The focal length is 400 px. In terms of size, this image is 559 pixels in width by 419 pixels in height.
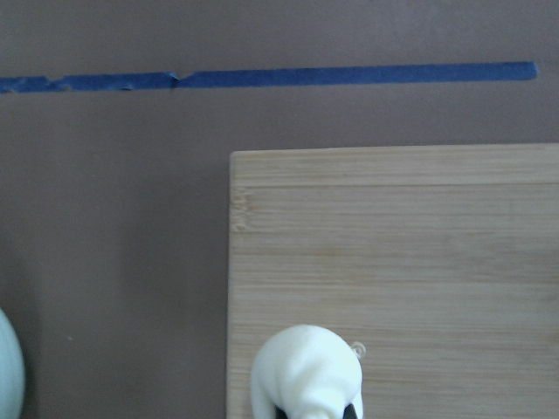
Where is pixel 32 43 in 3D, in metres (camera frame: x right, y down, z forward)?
(-0.152, -0.101, 0.246)

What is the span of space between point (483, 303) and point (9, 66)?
298 mm

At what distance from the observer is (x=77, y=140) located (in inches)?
9.31

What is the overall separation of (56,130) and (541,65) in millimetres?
274

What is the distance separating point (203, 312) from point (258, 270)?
4.3 centimetres

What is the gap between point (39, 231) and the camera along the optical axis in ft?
0.764

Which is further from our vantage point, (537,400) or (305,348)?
(537,400)

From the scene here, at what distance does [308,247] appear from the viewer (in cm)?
19.9

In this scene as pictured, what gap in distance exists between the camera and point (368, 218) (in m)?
0.198

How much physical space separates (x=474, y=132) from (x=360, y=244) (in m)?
0.087

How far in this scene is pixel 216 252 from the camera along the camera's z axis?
0.220 metres

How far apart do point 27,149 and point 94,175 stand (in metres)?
0.046

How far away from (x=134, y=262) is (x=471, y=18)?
0.229 meters

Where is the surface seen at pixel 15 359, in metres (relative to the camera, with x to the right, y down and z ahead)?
(-0.139, 0.079, 0.211)

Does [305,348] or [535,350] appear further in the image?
[535,350]

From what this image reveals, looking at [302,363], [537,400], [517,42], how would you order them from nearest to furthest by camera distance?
1. [302,363]
2. [537,400]
3. [517,42]

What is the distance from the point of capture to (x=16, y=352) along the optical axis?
213 mm

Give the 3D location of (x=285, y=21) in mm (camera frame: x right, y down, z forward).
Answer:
(3, -107, 231)

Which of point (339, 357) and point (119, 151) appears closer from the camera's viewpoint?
point (339, 357)

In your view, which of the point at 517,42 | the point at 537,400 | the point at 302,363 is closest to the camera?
the point at 302,363

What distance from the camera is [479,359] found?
186mm

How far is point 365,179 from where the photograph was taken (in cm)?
20.1

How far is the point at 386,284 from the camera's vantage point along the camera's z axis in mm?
194
